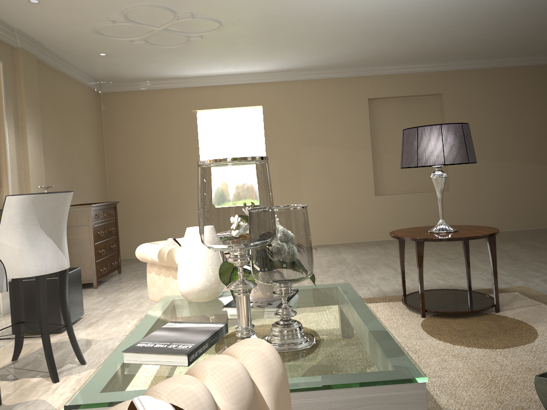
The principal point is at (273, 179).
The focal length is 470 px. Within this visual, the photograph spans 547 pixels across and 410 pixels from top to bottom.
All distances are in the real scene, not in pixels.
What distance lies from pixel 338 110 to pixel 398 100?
34.6 inches

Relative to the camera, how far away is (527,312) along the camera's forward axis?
2834 mm

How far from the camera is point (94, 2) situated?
3.63 metres

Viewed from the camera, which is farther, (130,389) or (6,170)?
(130,389)

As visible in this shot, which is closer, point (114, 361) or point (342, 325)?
point (342, 325)

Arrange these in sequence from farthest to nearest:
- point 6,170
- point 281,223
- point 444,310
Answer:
point 6,170
point 444,310
point 281,223

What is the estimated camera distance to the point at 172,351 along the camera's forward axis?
1634 millimetres

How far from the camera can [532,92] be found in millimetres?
6479

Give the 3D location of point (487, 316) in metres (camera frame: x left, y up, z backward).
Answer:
(-1.27, -0.82, -2.81)

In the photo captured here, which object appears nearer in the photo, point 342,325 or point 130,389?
point 342,325

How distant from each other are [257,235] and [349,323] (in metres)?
4.58

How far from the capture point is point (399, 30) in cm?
488

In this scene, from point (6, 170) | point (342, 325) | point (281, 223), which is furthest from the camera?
point (342, 325)

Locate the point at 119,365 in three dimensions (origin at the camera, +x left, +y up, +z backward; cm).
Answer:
(225, -272, -691)

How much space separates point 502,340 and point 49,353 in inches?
90.3

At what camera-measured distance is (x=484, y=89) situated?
6469 millimetres

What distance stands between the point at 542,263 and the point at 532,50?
3254 mm

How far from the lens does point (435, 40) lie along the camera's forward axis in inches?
210

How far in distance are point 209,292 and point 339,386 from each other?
1.03 metres

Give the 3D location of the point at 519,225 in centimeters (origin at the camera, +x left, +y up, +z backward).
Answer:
(-336, -63, -647)

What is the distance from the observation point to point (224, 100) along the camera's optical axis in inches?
252

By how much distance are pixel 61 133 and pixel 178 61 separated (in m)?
1.52

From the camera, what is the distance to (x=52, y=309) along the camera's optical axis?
313 centimetres
